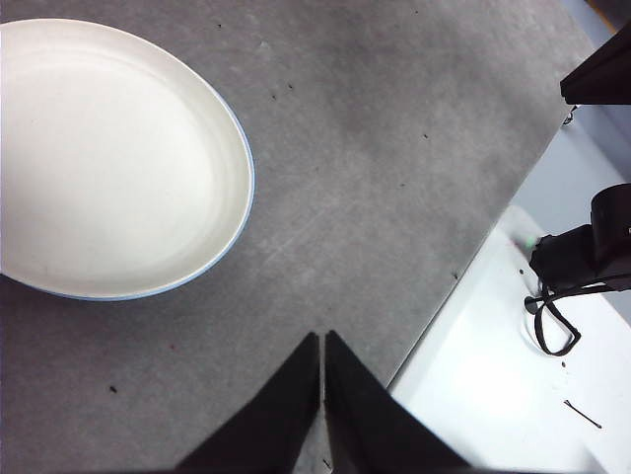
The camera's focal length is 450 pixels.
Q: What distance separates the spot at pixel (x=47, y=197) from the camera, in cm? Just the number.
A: 29.3
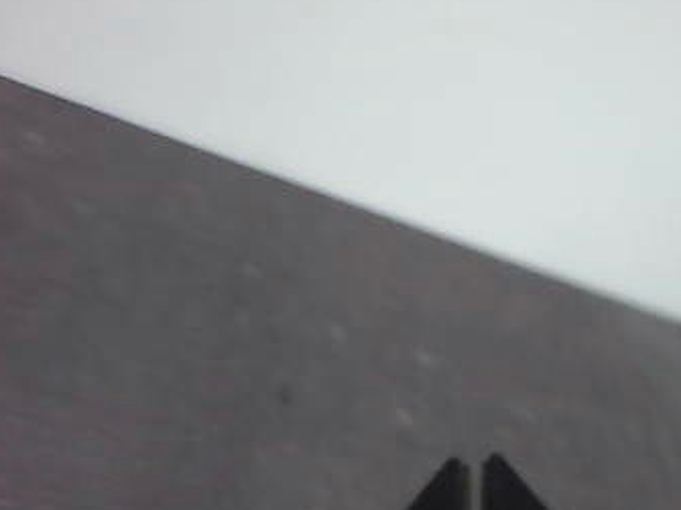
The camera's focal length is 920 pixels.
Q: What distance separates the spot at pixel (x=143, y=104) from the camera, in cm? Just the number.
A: 75.1
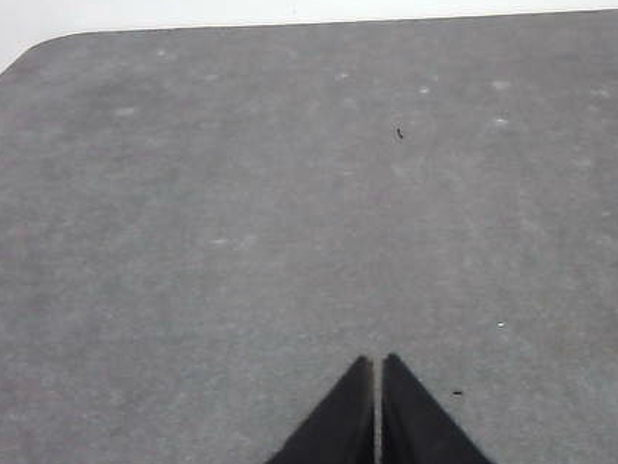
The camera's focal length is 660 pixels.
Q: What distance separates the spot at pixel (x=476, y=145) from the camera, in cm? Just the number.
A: 44.9
